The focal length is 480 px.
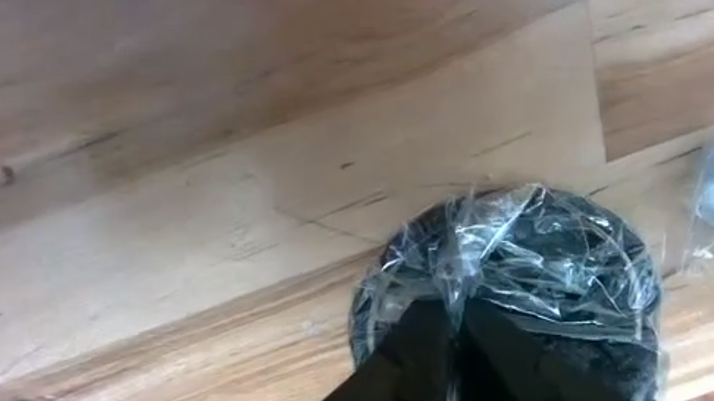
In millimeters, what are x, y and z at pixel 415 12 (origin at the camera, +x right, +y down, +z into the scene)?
(11, -34, 87)

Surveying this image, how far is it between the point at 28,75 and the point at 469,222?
8.4 centimetres

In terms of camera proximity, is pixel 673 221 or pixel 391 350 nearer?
pixel 391 350

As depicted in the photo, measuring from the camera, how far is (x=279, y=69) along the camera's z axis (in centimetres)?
9.1

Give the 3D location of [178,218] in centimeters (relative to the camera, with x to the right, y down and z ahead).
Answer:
(-3.7, 0.4, 10.2)

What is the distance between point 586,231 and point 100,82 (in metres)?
0.10

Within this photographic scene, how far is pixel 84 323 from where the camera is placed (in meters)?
0.11

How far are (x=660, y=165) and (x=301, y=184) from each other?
0.265 ft

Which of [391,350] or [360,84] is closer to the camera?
[391,350]

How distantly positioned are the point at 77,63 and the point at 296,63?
1.48 inches

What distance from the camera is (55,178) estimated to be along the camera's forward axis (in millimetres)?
97

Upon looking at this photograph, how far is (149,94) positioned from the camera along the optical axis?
0.09 metres

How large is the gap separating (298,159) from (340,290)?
34mm

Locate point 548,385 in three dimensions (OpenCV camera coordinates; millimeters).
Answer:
(25, 24, 59)

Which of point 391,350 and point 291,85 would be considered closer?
point 391,350

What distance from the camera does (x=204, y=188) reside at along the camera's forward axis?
100mm

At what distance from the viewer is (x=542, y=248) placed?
9.5cm

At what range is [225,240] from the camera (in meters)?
0.10

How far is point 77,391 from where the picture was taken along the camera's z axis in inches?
4.75

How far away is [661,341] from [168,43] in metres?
0.14

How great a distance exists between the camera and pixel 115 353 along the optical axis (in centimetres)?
11.7
